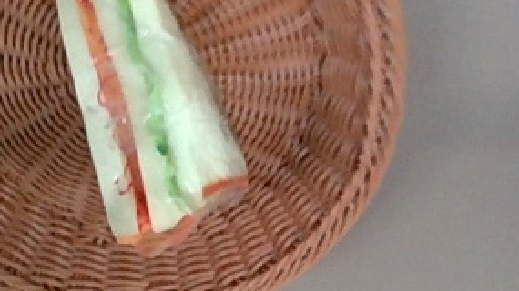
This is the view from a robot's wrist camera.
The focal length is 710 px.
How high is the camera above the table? 38.9 centimetres.
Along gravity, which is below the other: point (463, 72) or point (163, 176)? Point (463, 72).
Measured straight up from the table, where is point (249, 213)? 2.5 centimetres.
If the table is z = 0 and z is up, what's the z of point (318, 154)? 3.2 centimetres.
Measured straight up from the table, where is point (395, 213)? 0.0 centimetres.
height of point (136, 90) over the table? 9.3 centimetres.
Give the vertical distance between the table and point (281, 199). 3.1 centimetres.
